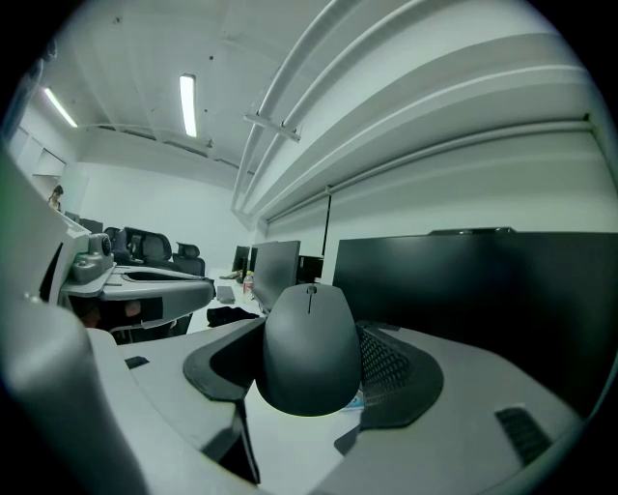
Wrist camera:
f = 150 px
[request] Of the surface at (235, 222) and the dark grey computer mouse @ (311, 347), which lies nearer to the camera? Answer in a sentence.
[reply] Checking the surface at (235, 222) against the dark grey computer mouse @ (311, 347), the one with less depth is the dark grey computer mouse @ (311, 347).
[request] Of the surface at (297, 201) and the surface at (384, 306), which lies nearer to the camera? Answer in a sentence.
[reply] Checking the surface at (297, 201) against the surface at (384, 306), the one with less depth is the surface at (384, 306).
[request] Of the surface at (303, 218) and the surface at (284, 221), which lies nearer to the camera? Answer in a sentence.
[reply] Checking the surface at (303, 218) against the surface at (284, 221), the one with less depth is the surface at (303, 218).
[request] Of the surface at (266, 262) and the surface at (226, 294), which lies nearer to the camera? Answer in a sentence.
[reply] Checking the surface at (266, 262) against the surface at (226, 294), the one with less depth is the surface at (266, 262).
